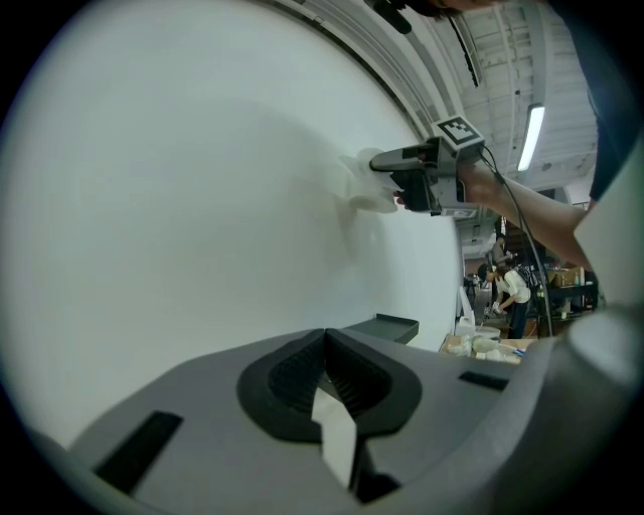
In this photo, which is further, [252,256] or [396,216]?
[396,216]

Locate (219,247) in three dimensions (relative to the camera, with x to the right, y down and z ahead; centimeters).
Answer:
(-10.5, -0.9, 13.9)

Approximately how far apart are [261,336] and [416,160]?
31.3 centimetres

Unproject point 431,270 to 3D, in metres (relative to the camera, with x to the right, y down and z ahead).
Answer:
(0.512, 0.062, 0.622)

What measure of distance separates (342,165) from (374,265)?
0.217m

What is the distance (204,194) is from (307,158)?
0.544 feet

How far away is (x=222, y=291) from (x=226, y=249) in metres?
0.043

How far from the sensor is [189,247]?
0.120 meters

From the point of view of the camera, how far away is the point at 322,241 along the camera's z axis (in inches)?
8.95

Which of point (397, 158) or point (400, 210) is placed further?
point (400, 210)

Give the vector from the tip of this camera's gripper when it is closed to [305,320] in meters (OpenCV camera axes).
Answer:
(-0.030, 0.033, 0.087)

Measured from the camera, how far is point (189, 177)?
11.9 cm

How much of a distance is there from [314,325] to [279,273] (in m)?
0.092

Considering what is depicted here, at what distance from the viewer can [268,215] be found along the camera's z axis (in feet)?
0.578

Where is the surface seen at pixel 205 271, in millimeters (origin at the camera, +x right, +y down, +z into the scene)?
(-114, 14, 128)

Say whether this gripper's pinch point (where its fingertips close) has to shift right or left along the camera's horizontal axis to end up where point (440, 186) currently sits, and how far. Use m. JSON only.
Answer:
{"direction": "right", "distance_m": 0.165}

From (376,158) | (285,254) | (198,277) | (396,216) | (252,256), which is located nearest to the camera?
(198,277)

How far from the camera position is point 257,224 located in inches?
6.56

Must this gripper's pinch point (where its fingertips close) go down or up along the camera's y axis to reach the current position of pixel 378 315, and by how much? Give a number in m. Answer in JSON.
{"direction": "down", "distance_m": 0.069}

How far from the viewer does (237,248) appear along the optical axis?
0.151 m

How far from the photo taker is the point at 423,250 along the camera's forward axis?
557 millimetres

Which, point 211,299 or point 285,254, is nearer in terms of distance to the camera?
point 211,299

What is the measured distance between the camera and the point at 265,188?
175 mm

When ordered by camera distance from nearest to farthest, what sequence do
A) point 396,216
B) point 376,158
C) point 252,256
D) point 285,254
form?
point 252,256 → point 285,254 → point 376,158 → point 396,216

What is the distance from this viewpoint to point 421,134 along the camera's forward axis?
40.92 inches

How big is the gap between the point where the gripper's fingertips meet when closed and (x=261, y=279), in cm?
9.9

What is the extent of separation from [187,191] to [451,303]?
1663 mm
